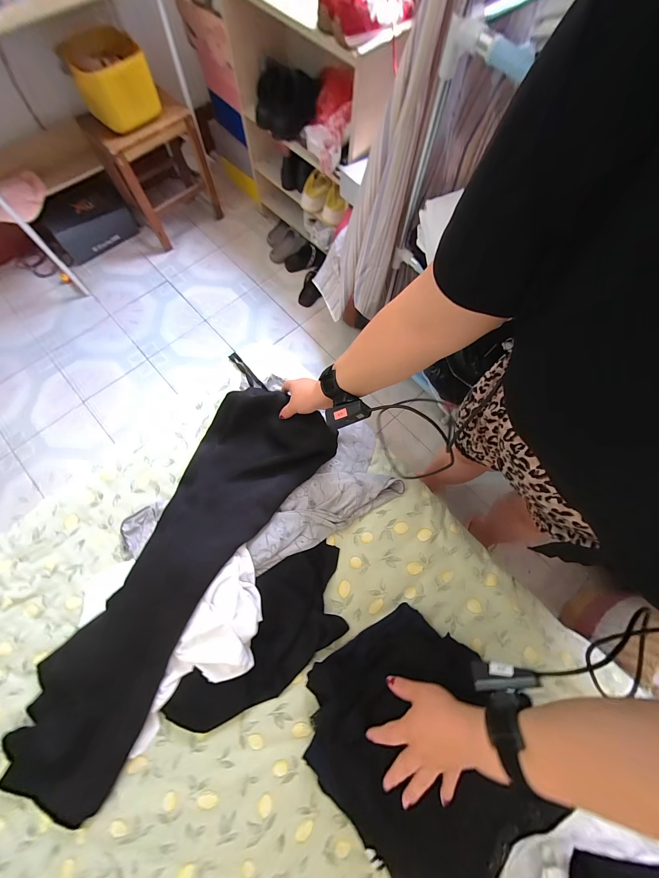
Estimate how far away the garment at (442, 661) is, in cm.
42.7
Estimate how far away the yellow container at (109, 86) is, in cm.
87.3
